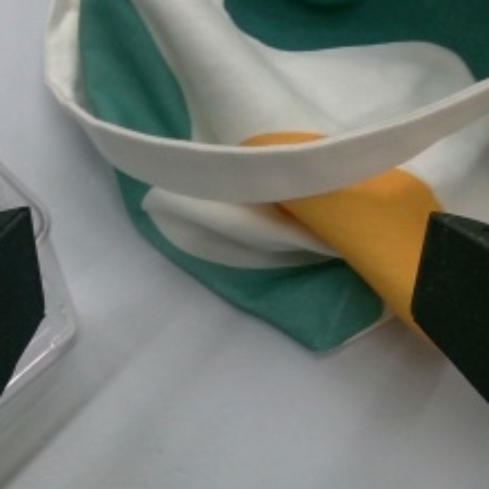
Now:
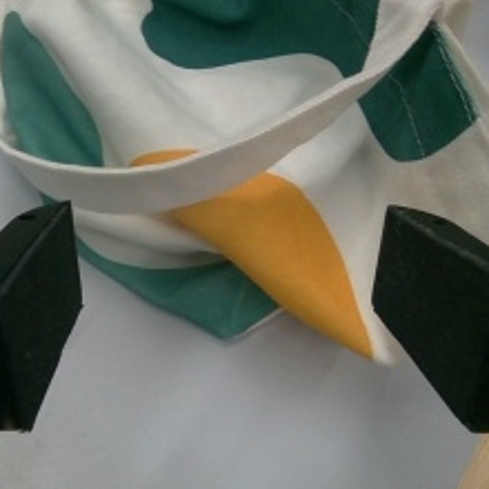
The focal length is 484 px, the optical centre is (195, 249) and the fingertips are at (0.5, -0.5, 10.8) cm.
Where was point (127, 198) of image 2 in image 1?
[237, 183]
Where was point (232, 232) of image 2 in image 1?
[357, 230]
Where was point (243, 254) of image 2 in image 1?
[367, 257]
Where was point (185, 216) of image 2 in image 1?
[300, 209]
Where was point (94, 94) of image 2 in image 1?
[199, 64]
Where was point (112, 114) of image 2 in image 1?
[221, 87]
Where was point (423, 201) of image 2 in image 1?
out of view
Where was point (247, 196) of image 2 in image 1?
[375, 192]
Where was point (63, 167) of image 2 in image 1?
[166, 142]
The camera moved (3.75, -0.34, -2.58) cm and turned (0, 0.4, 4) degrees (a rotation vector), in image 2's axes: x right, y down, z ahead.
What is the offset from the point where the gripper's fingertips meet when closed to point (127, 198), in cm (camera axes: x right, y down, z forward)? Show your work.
In image 1: (237, 183)
Lens distortion: small
With the camera's turn undone = (237, 183) rotated by (0, -0.4, -4) degrees = (229, 180)
Parallax in x = 229 - 127 = 102 px
Pixels from centre = 229 - 195 = 34 px
Depth = (focal length × move right - pixels from centre × move ahead) / parallax = (484 × 3.75 - 34 × (-2.58)) / 102 = (1815 - (-87.72)) / 102 = 1902.72 / 102 = 18.7 cm
Right of the camera = (x - centre x) × depth / focal length = (127 - 195) × 18.7 / 484 = -2.6 cm
Down from the camera = (y - centre y) × depth / focal length = (198 - 249) × 18.7 / 484 = -2.0 cm
From the fingertips = (right, down, depth) - fingertips = (-2.6, -2.0, 18.7) - (0.5, -0.5, 10.8) = (-3.1, -1.5, 7.9) cm
Would the fingertips close on that exact spot? no
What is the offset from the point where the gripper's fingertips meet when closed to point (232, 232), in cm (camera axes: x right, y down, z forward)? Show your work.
In image 1: (357, 230)
Lens distortion: small
With the camera's turn undone = (357, 230) rotated by (0, -0.4, -4) degrees = (352, 219)
Parallax in x = 352 - 232 = 120 px
Pixels from centre = 352 - 195 = 157 px
Depth = (focal length × move right - pixels from centre × move ahead) / parallax = (484 × 3.75 - 157 × (-2.58)) / 120 = (1815 - (-405.06)) / 120 = 2220.06 / 120 = 18.5 cm
Right of the camera = (x - centre x) × depth / focal length = (232 - 195) × 18.5 / 484 = 1.4 cm
Down from the camera = (y - centre y) × depth / focal length = (232 - 249) × 18.5 / 484 = -0.6 cm
From the fingertips = (right, down, depth) - fingertips = (1.4, -0.6, 18.5) - (0.5, -0.5, 10.8) = (0.9, -0.1, 7.7) cm
Would the fingertips close on that exact spot? no
